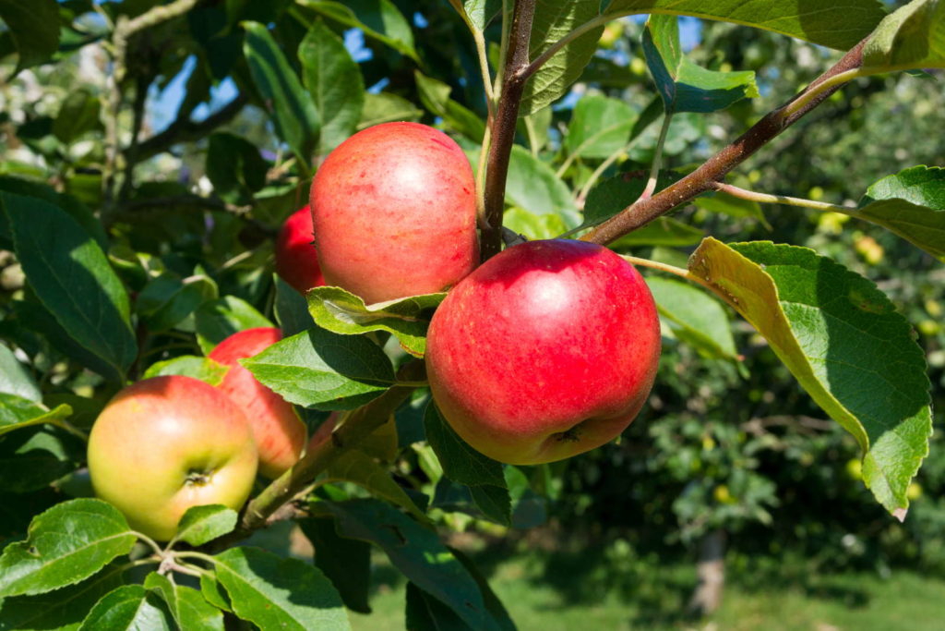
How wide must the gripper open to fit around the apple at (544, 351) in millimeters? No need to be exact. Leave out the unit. 75
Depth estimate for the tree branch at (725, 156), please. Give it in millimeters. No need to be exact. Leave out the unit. 413
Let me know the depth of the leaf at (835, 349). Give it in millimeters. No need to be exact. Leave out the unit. 404
